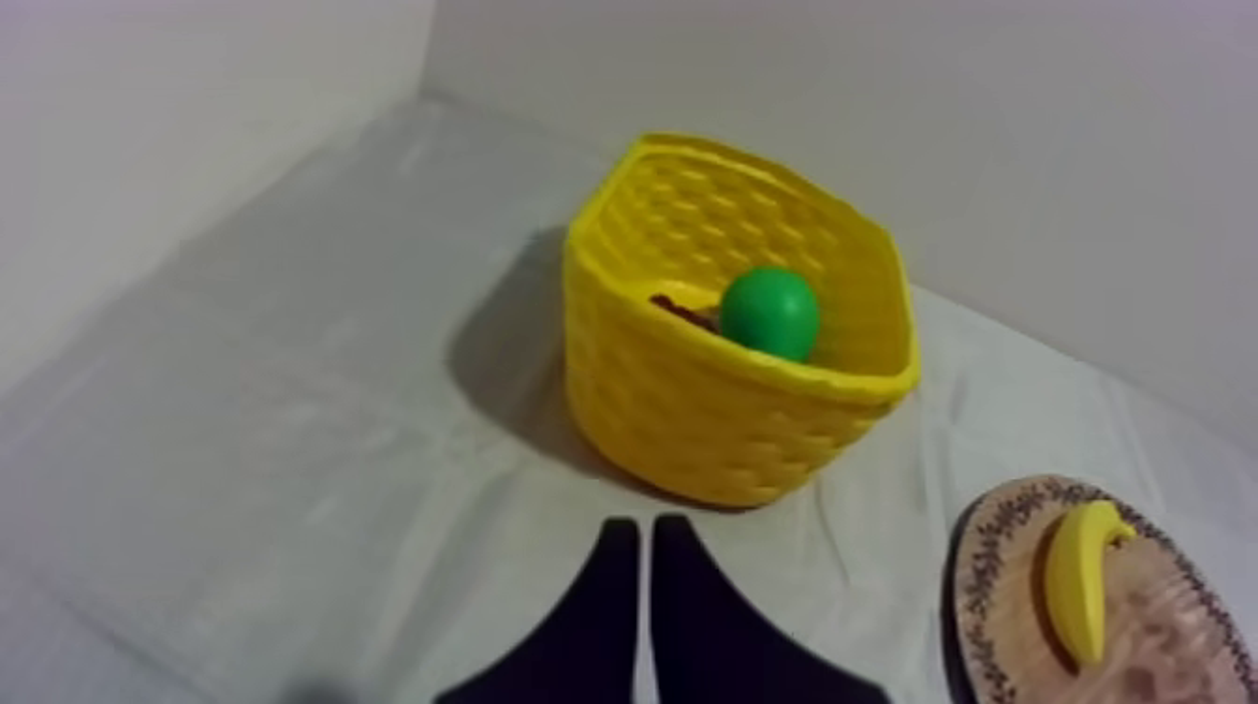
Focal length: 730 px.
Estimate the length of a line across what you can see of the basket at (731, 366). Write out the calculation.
Actual span ~ 16.9 cm
Edges: (568, 239), (876, 420)
Apparent span = sqrt((876 - 568)**2 + (420 - 239)**2) = 357 px
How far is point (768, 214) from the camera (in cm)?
51.7
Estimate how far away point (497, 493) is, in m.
0.354
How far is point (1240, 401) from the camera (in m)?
0.633
